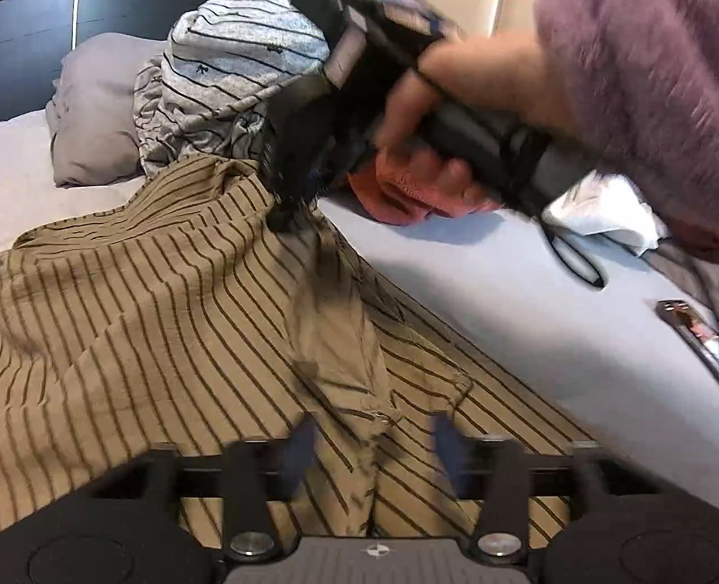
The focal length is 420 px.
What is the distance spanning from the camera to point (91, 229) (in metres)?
0.36

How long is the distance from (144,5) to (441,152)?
237.6 cm

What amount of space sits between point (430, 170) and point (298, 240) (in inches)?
5.48

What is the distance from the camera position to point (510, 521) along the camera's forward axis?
6.0cm

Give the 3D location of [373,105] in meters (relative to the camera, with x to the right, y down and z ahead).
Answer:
(0.007, -0.104, 0.217)

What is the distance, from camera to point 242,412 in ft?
0.67

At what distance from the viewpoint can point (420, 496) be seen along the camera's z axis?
0.594ft

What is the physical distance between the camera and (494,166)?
0.640 ft

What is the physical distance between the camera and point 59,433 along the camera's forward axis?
0.17 metres

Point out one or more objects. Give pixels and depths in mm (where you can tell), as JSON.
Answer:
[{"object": "tan striped shirt", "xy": [149, 328], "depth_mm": 241}, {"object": "grey striped garment", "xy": [228, 74], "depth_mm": 421}, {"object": "white cloth", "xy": [606, 215], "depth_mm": 463}, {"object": "red garment", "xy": [403, 198], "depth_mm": 424}, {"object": "grey pillow", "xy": [93, 113], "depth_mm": 535}, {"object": "fuzzy purple sleeve", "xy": [702, 91]}]

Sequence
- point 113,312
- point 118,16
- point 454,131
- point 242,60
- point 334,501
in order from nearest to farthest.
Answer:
1. point 334,501
2. point 454,131
3. point 113,312
4. point 242,60
5. point 118,16

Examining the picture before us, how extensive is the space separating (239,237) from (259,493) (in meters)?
0.27

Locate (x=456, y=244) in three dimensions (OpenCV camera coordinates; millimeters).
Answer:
(104, -52, 442)

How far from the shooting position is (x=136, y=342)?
23.0cm

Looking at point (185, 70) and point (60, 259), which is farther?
point (185, 70)

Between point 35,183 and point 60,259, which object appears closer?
point 60,259

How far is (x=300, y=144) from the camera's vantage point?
0.742 feet

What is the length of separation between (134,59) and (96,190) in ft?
1.36
